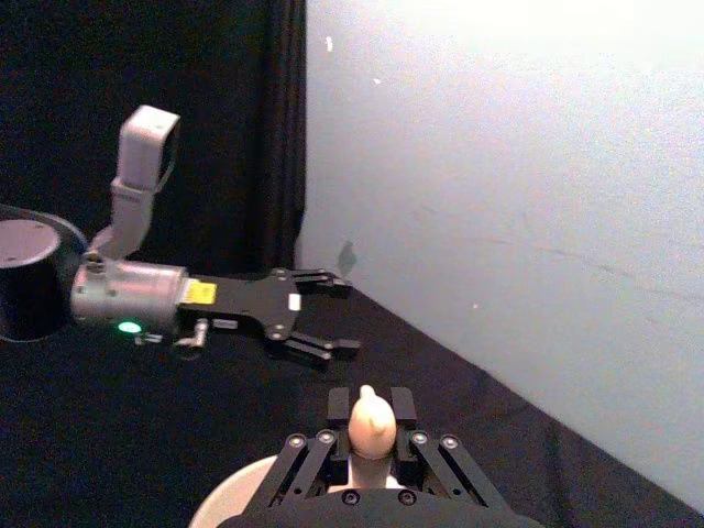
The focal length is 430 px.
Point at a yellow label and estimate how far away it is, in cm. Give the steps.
Location: (201, 292)
Opposite edges: (187, 291), (214, 294)
Size in pixels = sqrt((214 - 187)^2 + (294 - 291)^2) = 27 px
Actual size ≈ 2.2 cm
Depth = focal length * actual size / size in pixels = 430 * 2.2 / 27 = 35.0 cm
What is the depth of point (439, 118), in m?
0.606
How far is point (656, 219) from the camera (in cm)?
38.2
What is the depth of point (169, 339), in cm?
35.8
